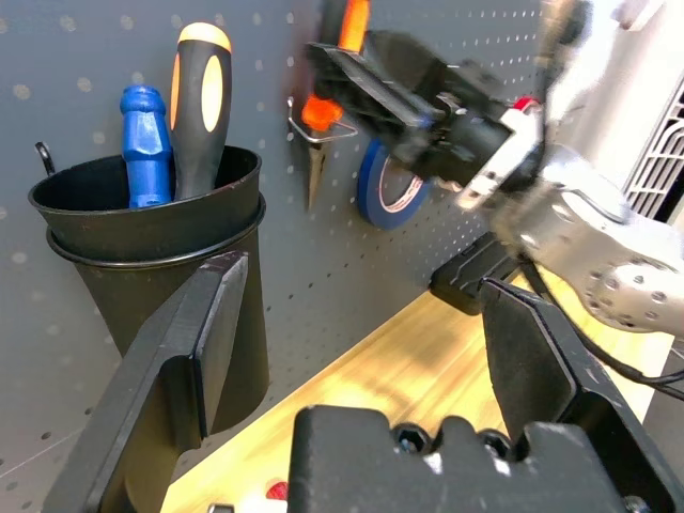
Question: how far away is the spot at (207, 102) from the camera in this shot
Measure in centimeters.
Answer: 18.3 centimeters

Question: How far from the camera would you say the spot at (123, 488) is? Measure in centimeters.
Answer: 6.4 centimeters

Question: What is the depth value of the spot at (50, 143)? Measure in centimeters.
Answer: 18.7 centimeters

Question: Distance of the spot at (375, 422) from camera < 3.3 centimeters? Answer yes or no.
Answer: no

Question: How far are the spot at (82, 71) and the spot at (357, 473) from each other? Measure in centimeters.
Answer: 20.9 centimeters

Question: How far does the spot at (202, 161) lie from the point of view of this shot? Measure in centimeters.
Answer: 19.0 centimeters

